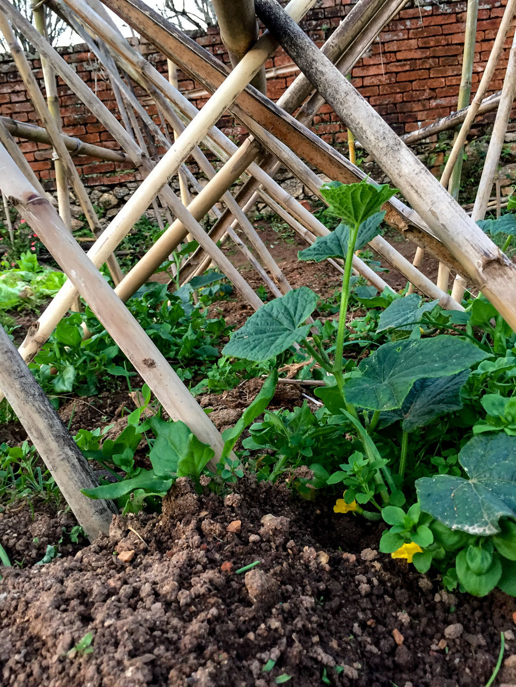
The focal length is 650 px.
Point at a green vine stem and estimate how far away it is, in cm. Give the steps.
Pixel: (404, 453)
Opposite edges: (401, 476), (406, 431)
Size in the image = sqrt((406 - 401)^2 + (476 - 431)^2) = 45 px
Physical size: about 4.9 cm
Depth = focal length * physical size / size in the image = 650 * 4.9 / 45 = 70.8 cm
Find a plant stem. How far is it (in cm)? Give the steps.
Pixel: (344, 304)
Opposite edges: (337, 382), (356, 224)
Size in the image = sqrt((356 - 337)^2 + (382 - 224)^2) = 159 px
Physical size: about 17.0 cm
Depth = focal length * physical size / size in the image = 650 * 17.0 / 159 = 69.5 cm
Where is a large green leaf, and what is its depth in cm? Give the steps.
Pixel: (407, 368)
Opposite edges: (344, 394), (473, 343)
Size in the image = sqrt((473 - 344)^2 + (394 - 343)^2) = 139 px
Physical size: about 14.2 cm
Depth = focal length * physical size / size in the image = 650 * 14.2 / 139 = 66.4 cm
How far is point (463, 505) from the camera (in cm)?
58.8
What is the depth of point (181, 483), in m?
0.690
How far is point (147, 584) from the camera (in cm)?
60.4
